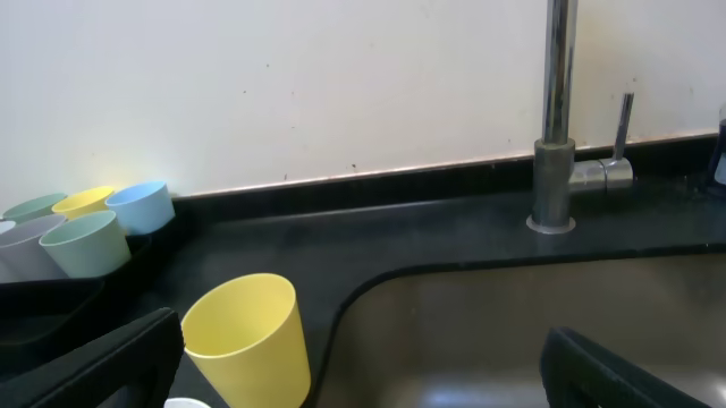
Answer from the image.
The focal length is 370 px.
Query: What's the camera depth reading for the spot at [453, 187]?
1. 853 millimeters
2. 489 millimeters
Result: 2
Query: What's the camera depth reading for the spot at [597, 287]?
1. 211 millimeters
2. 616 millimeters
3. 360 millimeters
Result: 3
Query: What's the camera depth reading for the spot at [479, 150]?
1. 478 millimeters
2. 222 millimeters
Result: 1
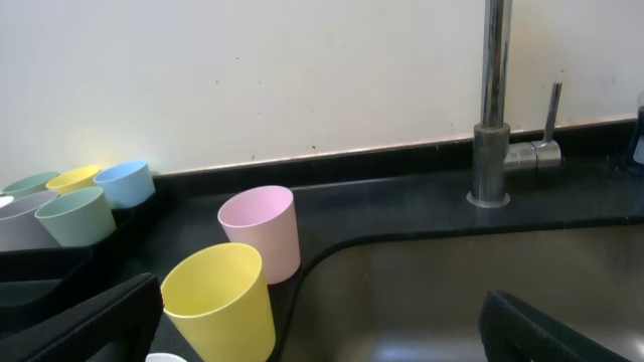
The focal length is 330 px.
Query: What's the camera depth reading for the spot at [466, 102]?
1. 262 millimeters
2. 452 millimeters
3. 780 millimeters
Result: 2
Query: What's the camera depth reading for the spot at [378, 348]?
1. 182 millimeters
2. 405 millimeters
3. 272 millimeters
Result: 2
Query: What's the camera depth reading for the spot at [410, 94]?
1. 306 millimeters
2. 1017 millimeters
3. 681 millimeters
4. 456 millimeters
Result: 4
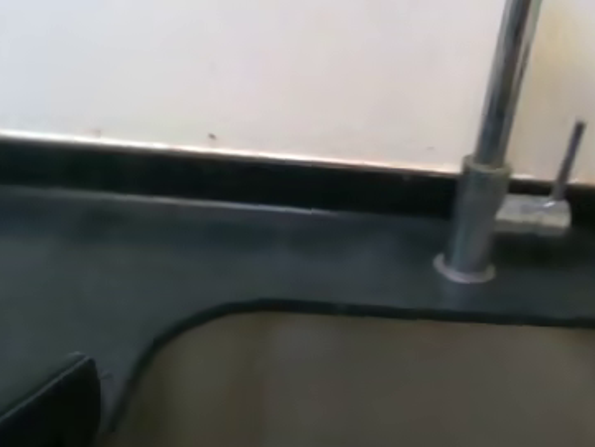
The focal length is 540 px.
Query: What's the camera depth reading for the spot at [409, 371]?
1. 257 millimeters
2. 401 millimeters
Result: 2
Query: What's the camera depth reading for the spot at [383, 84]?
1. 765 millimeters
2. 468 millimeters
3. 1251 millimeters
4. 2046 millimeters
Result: 2
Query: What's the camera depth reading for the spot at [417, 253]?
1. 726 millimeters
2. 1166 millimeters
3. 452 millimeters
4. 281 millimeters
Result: 3
